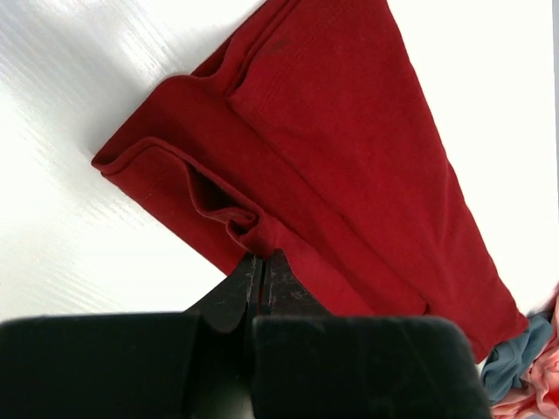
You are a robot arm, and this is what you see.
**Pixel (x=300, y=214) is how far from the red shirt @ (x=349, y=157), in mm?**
57 millimeters.

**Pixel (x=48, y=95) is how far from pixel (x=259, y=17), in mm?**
120 millimeters.

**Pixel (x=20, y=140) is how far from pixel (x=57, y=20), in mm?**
62 millimeters.

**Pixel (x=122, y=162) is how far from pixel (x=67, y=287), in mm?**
96 millimeters.

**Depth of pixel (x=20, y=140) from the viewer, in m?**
0.174 meters.

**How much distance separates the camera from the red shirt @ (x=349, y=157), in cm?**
25.9 centimeters.

